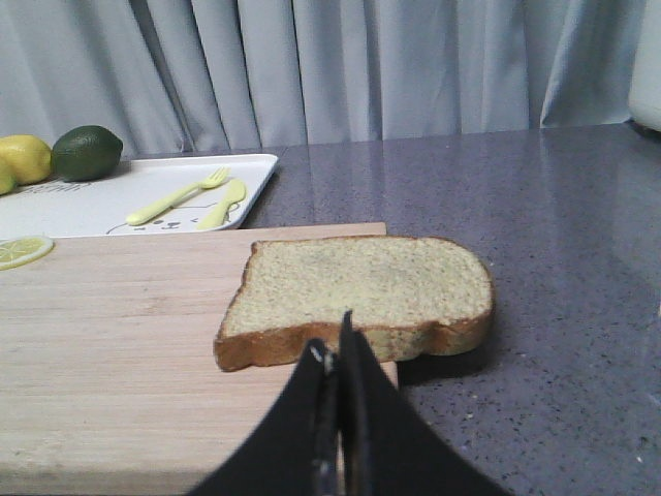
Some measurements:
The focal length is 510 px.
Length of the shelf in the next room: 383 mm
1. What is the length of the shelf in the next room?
383 mm
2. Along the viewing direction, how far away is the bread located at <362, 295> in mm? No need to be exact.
264
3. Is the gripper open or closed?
The gripper looks closed.
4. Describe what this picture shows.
A slice of bread lies partly over the edge of a wooden board on a dark speckled counter, with a white tray holding pale yellow-green utensils, some fruit and a grey curtain behind it, and a dark gripper in the foreground.
